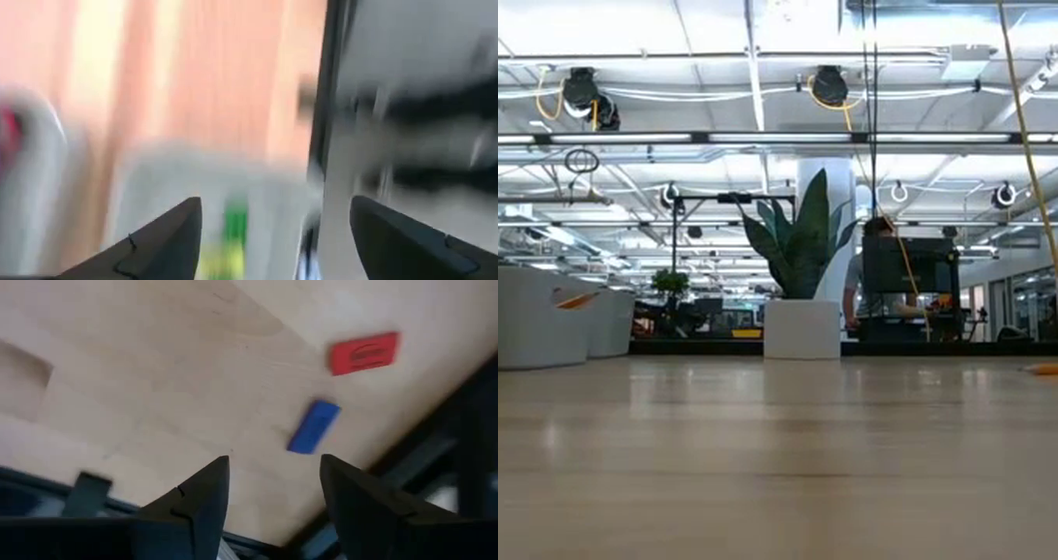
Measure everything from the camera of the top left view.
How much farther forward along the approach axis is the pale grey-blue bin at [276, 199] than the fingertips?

6.8 inches

